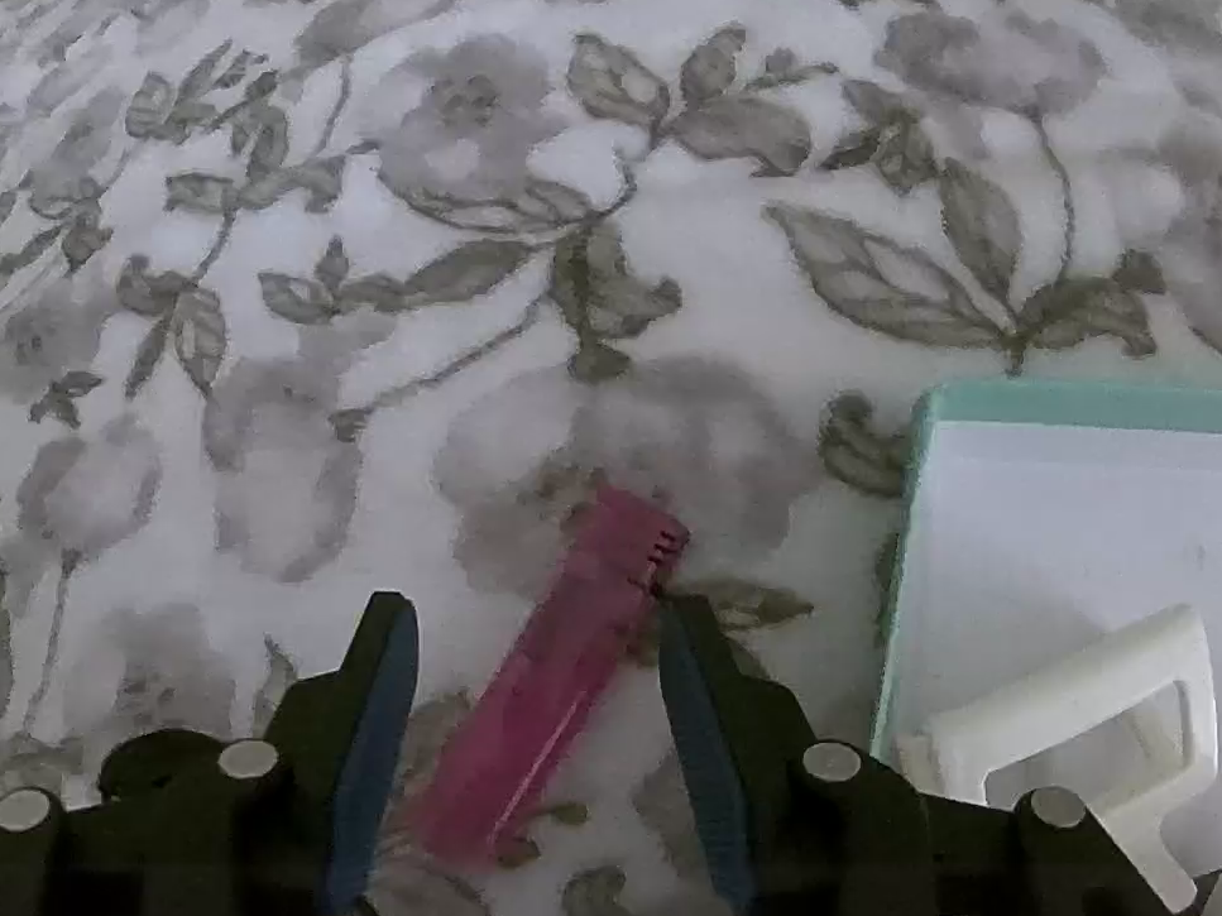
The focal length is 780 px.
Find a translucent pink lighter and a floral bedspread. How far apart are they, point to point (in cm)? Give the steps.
Translucent pink lighter: at (561, 684), depth: about 14.1 cm
Floral bedspread: at (391, 229), depth: about 20.9 cm
Offset across the image: about 11.1 cm
Depth offset = 20.9 - 14.1 = 6.8 cm
Distance = sqrt(offset across the image^2 + depth offset^2) = sqrt(11.1^2 + 6.8^2) = 13.0 cm
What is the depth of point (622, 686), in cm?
14.3
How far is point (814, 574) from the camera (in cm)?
14.0
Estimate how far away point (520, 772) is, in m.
0.14
